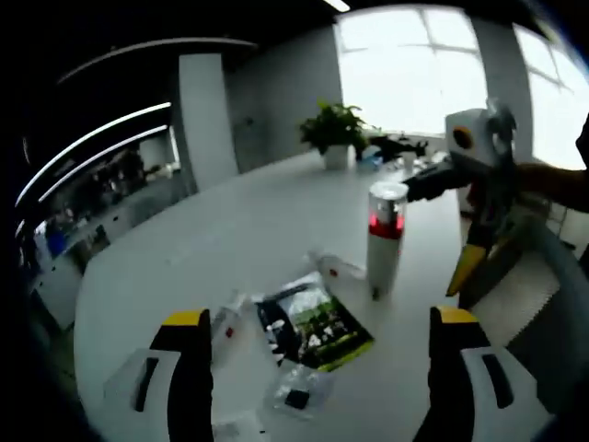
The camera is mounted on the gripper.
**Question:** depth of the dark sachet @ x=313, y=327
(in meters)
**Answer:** 0.23

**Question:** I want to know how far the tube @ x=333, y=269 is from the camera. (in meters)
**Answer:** 0.30

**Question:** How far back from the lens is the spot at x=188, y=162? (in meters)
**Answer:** 2.15

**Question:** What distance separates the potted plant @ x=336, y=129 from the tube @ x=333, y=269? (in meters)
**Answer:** 0.76

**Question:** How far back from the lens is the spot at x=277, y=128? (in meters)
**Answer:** 2.54

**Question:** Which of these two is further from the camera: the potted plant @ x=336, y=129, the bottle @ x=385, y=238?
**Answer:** potted plant

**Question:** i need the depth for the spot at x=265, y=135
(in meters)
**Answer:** 2.69

